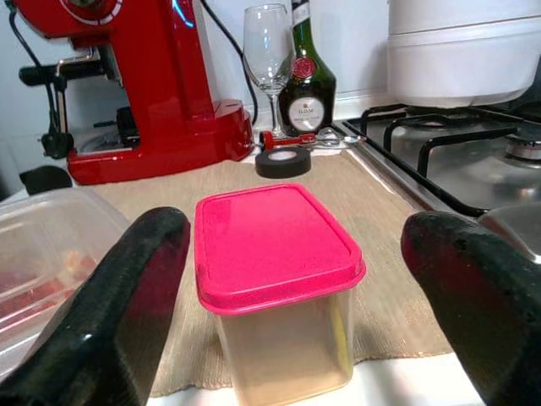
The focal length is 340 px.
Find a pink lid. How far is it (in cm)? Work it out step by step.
Pixel: (271, 249)
Endpoints: (196, 261), (345, 231)
Size in the image = sqrt((345 - 196)^2 + (261 - 231)^2) = 152 px
Actual size: about 6.3 cm
Depth = focal length * actual size / size in the image = 340 * 6.3 / 152 = 14.1 cm
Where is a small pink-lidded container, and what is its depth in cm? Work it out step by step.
Pixel: (279, 266)
Endpoints: (204, 307), (359, 281)
Size in the image = sqrt((359 - 204)^2 + (307 - 281)^2) = 157 px
Actual size: about 5.6 cm
Depth = focal length * actual size / size in the image = 340 * 5.6 / 157 = 12.1 cm
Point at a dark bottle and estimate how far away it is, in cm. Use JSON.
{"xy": [307, 97], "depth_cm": 54.5}
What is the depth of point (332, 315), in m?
0.13
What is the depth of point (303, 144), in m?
0.51
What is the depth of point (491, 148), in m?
0.38
